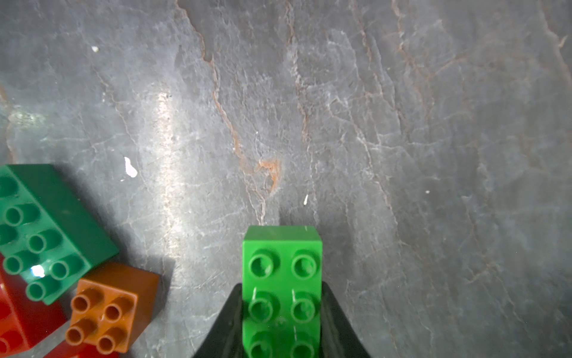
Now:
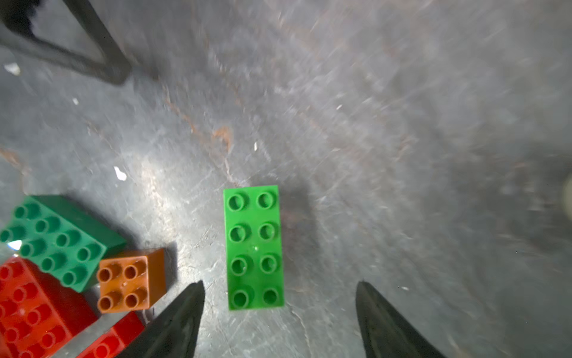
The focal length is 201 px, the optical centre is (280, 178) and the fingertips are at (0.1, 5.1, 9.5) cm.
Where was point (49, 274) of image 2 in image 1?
[15, 276]
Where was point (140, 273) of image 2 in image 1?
[124, 313]
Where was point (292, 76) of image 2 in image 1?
[385, 128]
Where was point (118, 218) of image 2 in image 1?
[115, 220]
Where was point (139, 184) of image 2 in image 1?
[150, 191]
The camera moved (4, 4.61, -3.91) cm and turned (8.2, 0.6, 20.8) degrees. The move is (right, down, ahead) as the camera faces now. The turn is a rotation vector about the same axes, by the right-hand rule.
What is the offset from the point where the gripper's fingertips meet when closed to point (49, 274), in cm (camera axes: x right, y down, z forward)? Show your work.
Same point in image 1: (15, 276)
Lens distortion: small
With the camera's turn undone = (15, 276) rotated by (-8.2, -0.6, -20.8) degrees = (40, 421)
Disparity in y = 421 - 274 = 147 px
Pixels from centre = 421 - 178 = 243 px
Depth = (focal length · move down - pixels from centre · move ahead) / disparity = (201 · 4.61 - 243 · (-3.91)) / 147 = (926.61 - (-950.13)) / 147 = 1876.74 / 147 = 12.8 cm
Right of the camera ≈ -14.8 cm
Down from the camera ≈ 5.7 cm
From the fingertips = (right, down, depth) - fingertips = (-14.8, 5.7, 12.8) - (0.1, 5.1, 9.5) = (-14.9, 0.6, 3.3) cm
Between the fingers? no
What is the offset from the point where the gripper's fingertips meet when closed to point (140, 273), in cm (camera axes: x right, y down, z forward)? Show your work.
Same point in image 1: (124, 313)
Lens distortion: small
With the camera's turn undone = (124, 313) rotated by (-8.2, -0.6, -20.8) degrees = (171, 418)
Disparity in y = 418 - 273 = 145 px
Pixels from centre = 418 - 178 = 240 px
Depth = (focal length · move down - pixels from centre · move ahead) / disparity = (201 · 4.61 - 240 · (-3.91)) / 145 = (926.61 - (-938.4)) / 145 = 1865.01 / 145 = 12.9 cm
Right of the camera ≈ -9.1 cm
Down from the camera ≈ 5.7 cm
From the fingertips = (right, down, depth) - fingertips = (-9.1, 5.7, 12.9) - (0.1, 5.1, 9.5) = (-9.2, 0.6, 3.4) cm
Between the fingers? no
